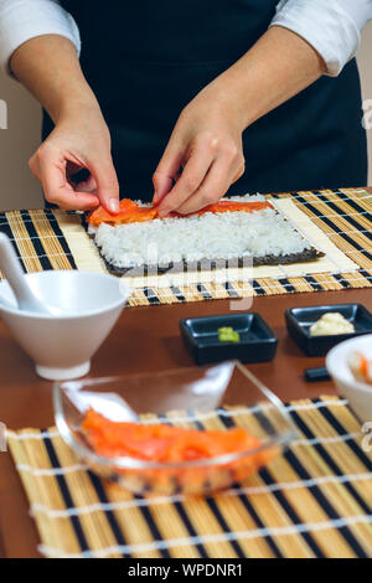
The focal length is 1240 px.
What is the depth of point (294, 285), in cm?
110.7
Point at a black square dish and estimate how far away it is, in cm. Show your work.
Location: (221, 351)
Endpoints: (182, 335), (277, 341)
Size in the image = sqrt((277 - 182)^2 + (341 - 335)^2) = 95 px
Actual size ≈ 7.4 cm
Depth = focal length * actual size / size in the image = 1240 * 7.4 / 95 = 96.6 cm
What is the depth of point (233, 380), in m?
0.881
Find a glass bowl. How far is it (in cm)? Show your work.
Location: (177, 408)
Endpoints: (56, 421), (294, 428)
Size in the image = sqrt((294 - 56)^2 + (428 - 421)^2) = 238 px
Actual size ≈ 16.5 cm
Depth = focal length * actual size / size in the image = 1240 * 16.5 / 238 = 86.0 cm
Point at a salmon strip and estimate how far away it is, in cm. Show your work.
Location: (153, 213)
Endpoints: (88, 216), (272, 206)
Size in the image = sqrt((272 - 88)^2 + (216 - 206)^2) = 184 px
Actual size ≈ 18.0 cm
Depth = focal length * actual size / size in the image = 1240 * 18.0 / 184 = 121.3 cm
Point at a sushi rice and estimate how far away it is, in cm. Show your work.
Location: (201, 237)
Endpoints: (97, 244), (298, 232)
Size in the image = sqrt((298 - 97)^2 + (244 - 232)^2) = 201 px
Actual size ≈ 18.9 cm
Depth = focal length * actual size / size in the image = 1240 * 18.9 / 201 = 116.6 cm
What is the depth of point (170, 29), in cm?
134.3
